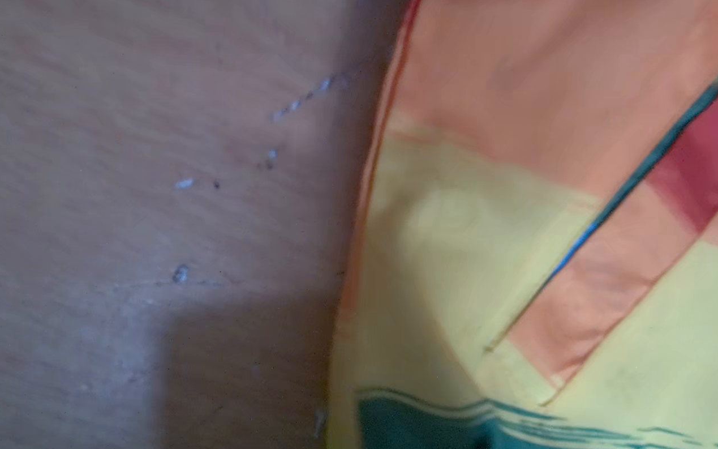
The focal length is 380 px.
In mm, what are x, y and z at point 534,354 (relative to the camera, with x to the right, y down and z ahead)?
(47, 34, 106)

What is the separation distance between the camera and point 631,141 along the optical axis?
10.4 centimetres

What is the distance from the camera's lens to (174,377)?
0.295ft

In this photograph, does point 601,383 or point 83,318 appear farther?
point 601,383

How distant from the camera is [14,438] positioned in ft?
0.264

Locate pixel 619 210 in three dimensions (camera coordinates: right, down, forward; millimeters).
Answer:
(66, -3, 106)

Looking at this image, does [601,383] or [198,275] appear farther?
[601,383]

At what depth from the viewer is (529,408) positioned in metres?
0.107

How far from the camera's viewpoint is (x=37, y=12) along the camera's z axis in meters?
0.077

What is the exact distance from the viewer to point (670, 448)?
4.86 inches

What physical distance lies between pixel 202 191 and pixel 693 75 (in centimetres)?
12.3

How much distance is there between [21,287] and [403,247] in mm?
90

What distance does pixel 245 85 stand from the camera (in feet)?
0.292

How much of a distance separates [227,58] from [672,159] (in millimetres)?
113

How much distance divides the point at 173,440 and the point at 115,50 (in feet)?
0.293

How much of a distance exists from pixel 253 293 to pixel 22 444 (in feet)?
0.221

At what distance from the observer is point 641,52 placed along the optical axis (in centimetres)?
10.1

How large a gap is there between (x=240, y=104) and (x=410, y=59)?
0.132ft

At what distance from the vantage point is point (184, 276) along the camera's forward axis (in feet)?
0.290

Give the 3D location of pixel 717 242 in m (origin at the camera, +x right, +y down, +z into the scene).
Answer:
(0.098, 0.006, 0.116)

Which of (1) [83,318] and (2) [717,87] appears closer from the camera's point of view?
(1) [83,318]
